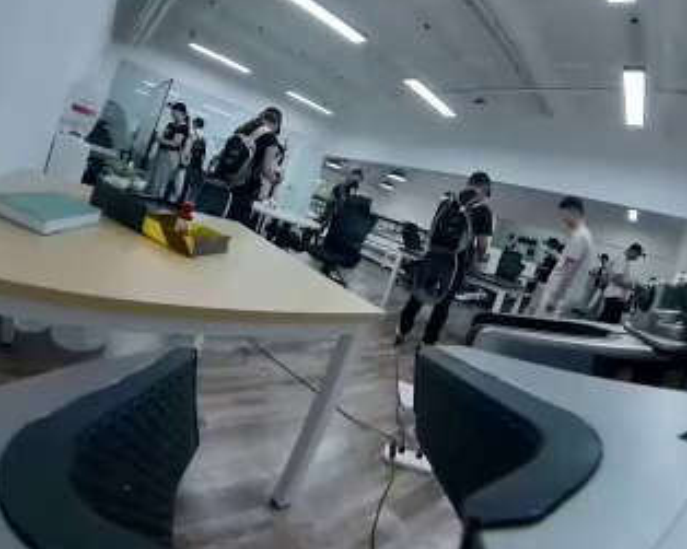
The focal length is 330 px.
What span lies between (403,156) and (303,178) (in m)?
1.87

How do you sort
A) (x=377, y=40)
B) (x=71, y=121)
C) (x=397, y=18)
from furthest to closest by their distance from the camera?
1. (x=377, y=40)
2. (x=397, y=18)
3. (x=71, y=121)

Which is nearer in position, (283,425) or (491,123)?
(283,425)

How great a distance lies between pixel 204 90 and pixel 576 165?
6625 millimetres

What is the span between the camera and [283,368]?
2067 millimetres

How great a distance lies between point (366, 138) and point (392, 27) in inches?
81.86

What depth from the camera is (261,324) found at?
68.7 centimetres

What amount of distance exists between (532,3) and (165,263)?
4.04 meters

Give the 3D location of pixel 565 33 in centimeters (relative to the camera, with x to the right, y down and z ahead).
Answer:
(264.5, -252.6, 276.0)

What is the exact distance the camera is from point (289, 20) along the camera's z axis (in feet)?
14.08

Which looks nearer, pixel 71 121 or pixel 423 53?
pixel 71 121

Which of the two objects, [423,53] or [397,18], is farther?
[423,53]

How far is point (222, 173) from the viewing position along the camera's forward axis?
248.6 cm

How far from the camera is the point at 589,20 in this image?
241.4cm

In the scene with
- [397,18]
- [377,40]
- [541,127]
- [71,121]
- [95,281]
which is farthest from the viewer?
[541,127]

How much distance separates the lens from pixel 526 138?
16.789ft

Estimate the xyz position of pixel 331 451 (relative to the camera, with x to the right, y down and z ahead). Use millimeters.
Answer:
(-44, 840, 1552)

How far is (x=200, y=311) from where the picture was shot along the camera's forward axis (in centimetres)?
57.6

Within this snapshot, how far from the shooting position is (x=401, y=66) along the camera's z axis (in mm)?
5008

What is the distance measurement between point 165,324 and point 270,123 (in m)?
2.48

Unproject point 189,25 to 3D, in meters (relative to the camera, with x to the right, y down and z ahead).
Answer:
(-2.760, -4.364, 4.382)

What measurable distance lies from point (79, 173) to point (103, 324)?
102.17 inches

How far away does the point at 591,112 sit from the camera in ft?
14.01
